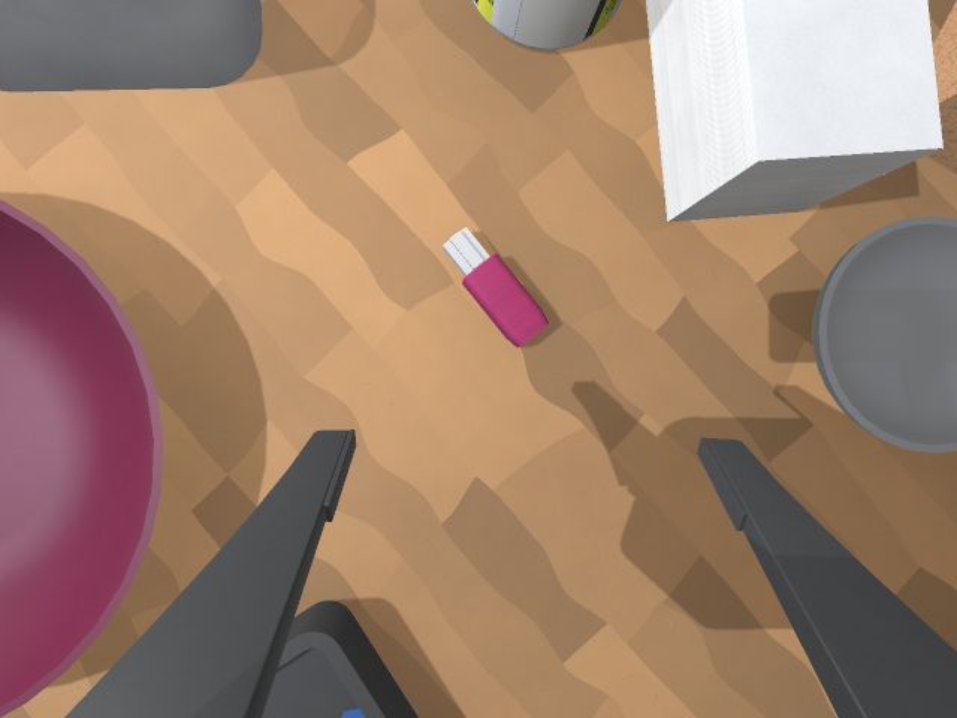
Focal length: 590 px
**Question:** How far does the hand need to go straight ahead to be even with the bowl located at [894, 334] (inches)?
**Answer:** approx. 4.9 inches

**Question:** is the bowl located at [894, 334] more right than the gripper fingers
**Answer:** yes

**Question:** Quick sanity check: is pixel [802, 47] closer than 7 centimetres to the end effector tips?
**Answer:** no

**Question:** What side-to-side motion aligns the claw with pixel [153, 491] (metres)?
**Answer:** left: 0.116 metres

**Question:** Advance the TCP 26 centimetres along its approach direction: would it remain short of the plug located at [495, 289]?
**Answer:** no

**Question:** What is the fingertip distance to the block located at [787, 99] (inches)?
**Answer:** approx. 5.3 inches

